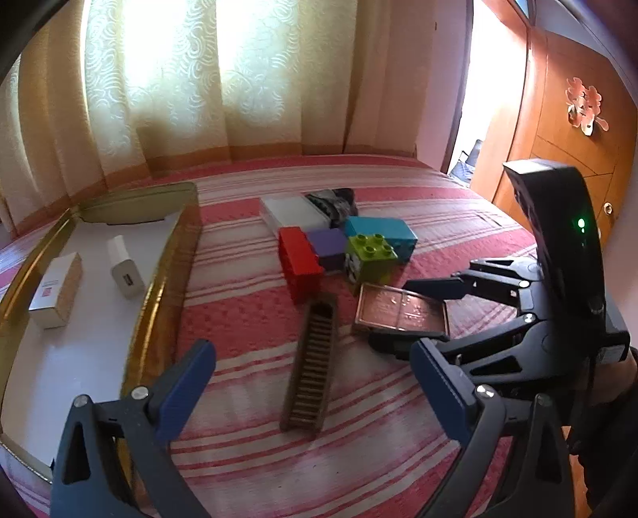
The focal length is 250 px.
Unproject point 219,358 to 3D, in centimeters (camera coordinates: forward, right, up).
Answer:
(14.6, -6.1, -5.7)

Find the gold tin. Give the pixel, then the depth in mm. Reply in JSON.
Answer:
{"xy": [176, 255], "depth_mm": 162}

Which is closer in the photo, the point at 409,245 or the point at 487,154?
the point at 409,245

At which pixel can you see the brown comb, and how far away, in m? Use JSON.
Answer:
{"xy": [313, 367], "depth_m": 0.137}

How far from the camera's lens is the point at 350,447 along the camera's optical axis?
0.363 feet

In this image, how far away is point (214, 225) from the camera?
26.1 cm

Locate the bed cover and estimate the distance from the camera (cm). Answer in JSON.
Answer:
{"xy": [247, 450], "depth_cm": 10.4}

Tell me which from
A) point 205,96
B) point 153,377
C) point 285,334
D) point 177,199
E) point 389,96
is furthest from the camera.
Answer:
point 389,96

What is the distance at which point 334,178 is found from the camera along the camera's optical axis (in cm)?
39.8

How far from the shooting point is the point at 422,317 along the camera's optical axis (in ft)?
0.547

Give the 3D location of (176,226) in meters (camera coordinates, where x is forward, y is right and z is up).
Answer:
(0.165, -0.104, 0.036)

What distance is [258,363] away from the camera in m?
0.147

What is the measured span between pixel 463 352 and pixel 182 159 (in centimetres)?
49.1

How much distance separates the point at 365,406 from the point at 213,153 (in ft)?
1.508

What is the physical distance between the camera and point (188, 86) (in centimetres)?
27.6

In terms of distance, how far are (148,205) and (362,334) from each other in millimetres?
268

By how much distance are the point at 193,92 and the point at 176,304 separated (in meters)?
0.362

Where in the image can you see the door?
(566, 132)

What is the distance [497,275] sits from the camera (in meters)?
0.142

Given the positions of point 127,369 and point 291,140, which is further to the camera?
point 291,140

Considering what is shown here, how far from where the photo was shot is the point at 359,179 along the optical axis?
1.341 feet
